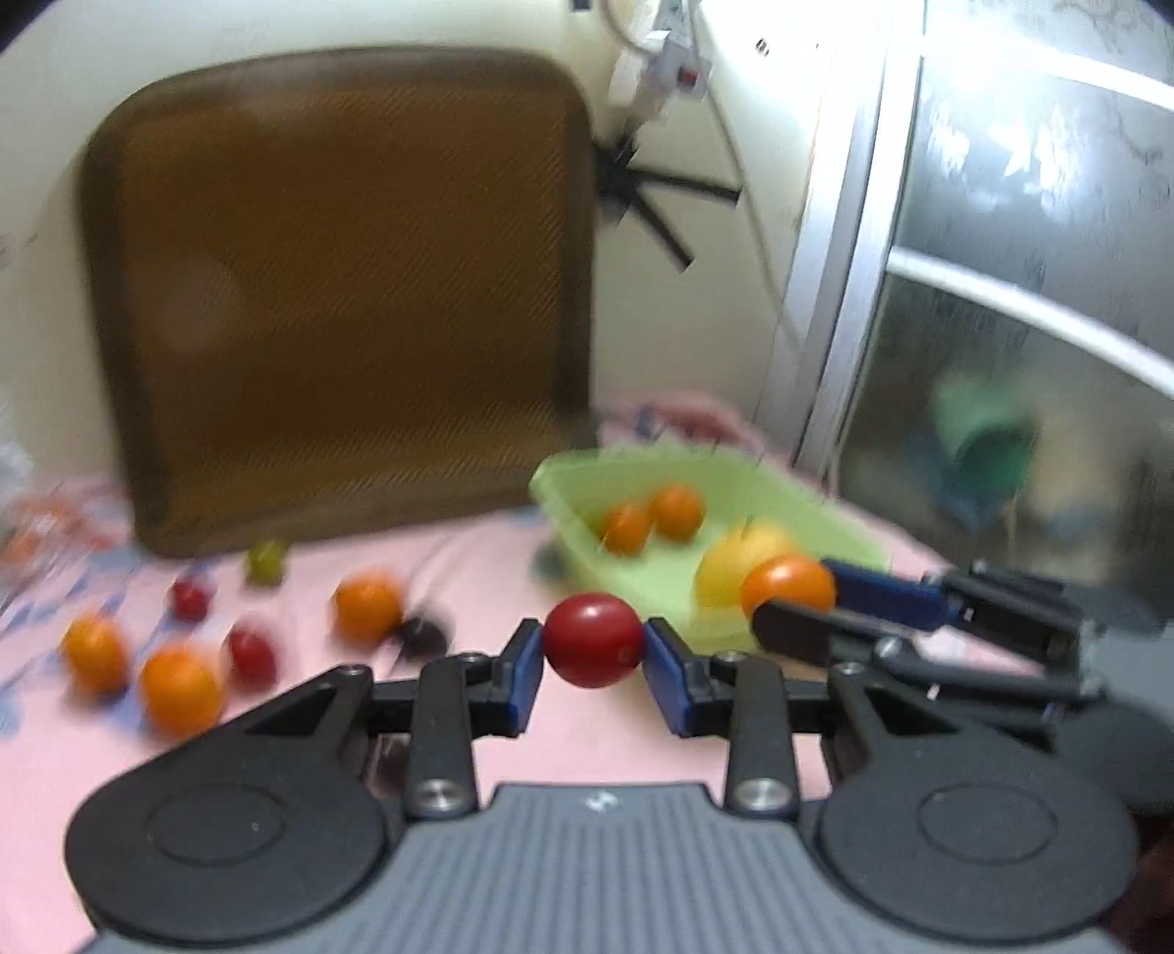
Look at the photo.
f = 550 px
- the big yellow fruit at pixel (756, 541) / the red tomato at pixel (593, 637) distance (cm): 15.8
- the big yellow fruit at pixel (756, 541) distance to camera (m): 0.266
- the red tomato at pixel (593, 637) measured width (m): 0.025
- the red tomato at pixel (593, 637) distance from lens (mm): 130
